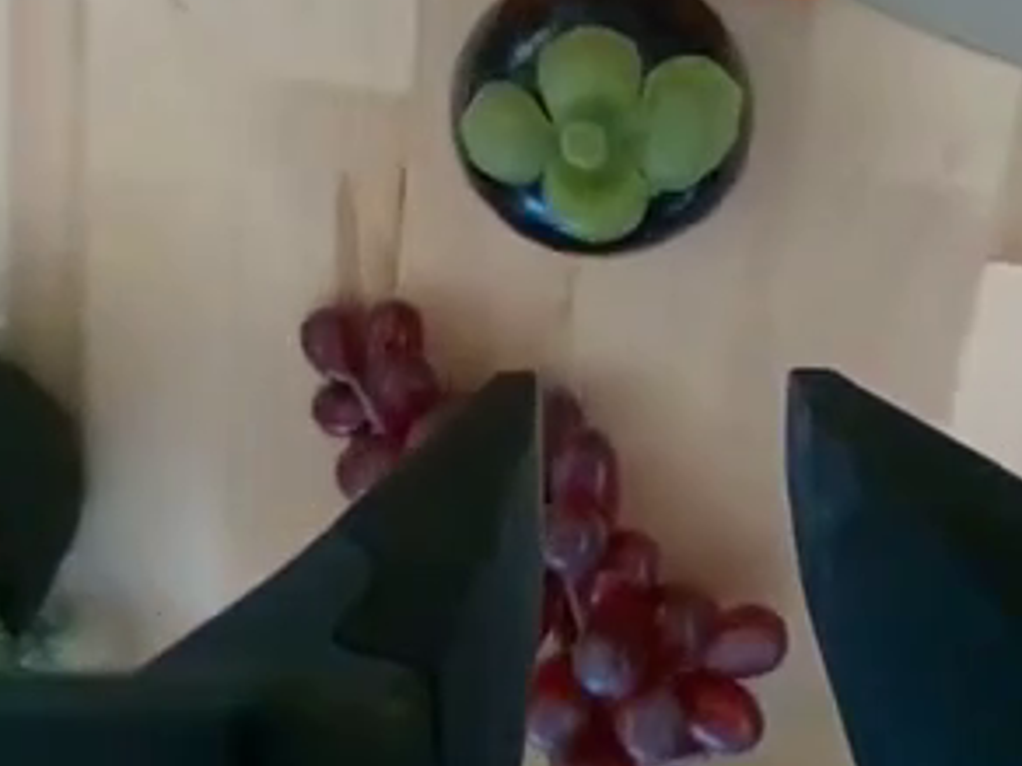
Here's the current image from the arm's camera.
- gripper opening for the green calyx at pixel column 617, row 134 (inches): 1.7
